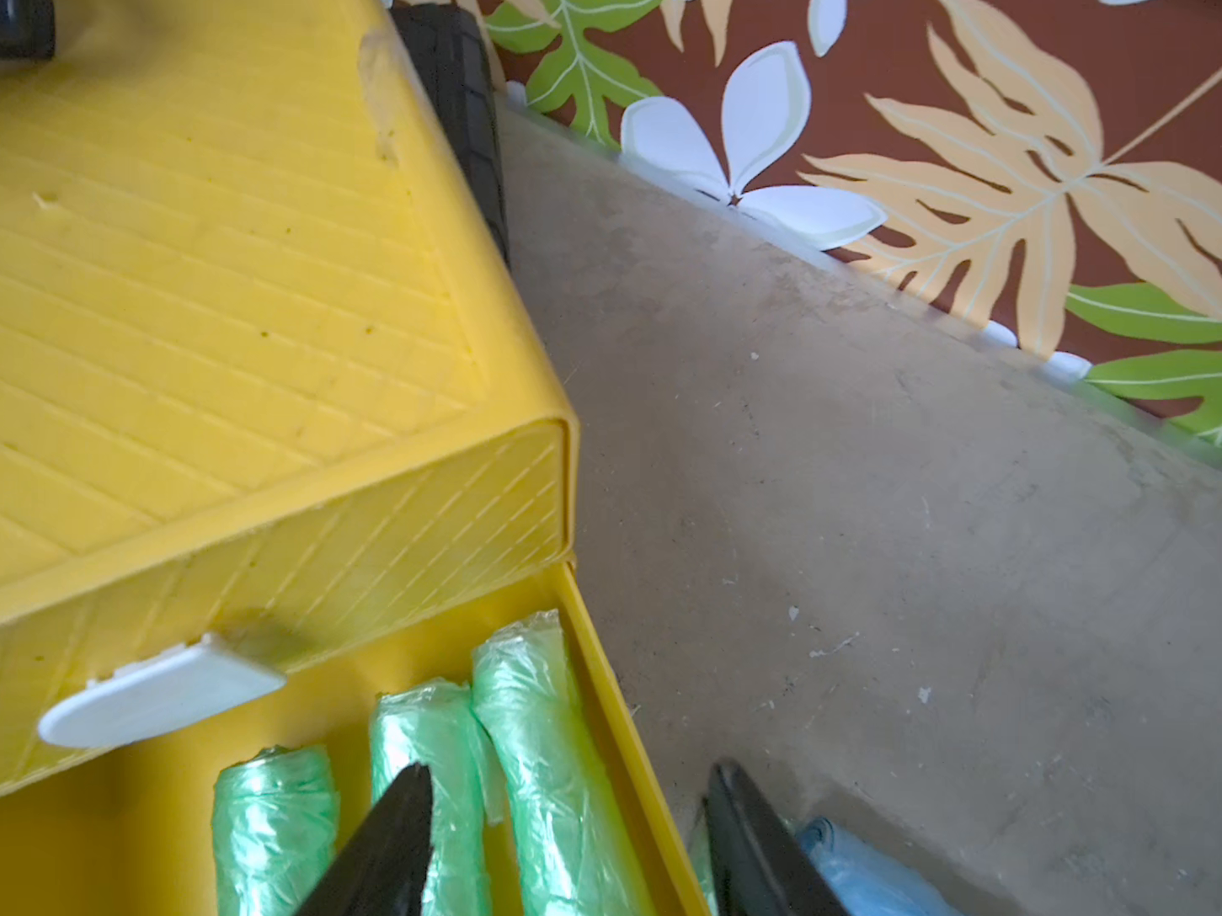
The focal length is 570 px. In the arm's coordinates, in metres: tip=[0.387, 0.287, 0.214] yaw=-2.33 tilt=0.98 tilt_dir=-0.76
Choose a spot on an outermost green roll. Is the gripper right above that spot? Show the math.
Outermost green roll: at (554, 757)
Spot straight below the gripper: (569, 807)
Error right in the picture ~ -0.005 m
Error up in the picture ~ 0.012 m
Picture right, in the arm's axes = (cos(yaw), sin(yaw)) = (cos(-2.33), sin(-2.33)) = (-0.688, -0.725)
Picture up, in the arm's axes = (-sin(yaw), cos(yaw)) = (0.725, -0.688)
Move = error right * picture right + error up * picture up = -0.005 * (-0.688, -0.725) + 0.012 * (0.725, -0.688) = (0.012, -0.005) m
New position = tip + move = (0.387, 0.287) + (0.012, -0.005) = (0.399, 0.282) m
Distance to move = sqrt(0.012**2 + (-0.005)**2) = 0.013 m
Lined up (within 0.02 m)? 0.013 < 0.02, so yes
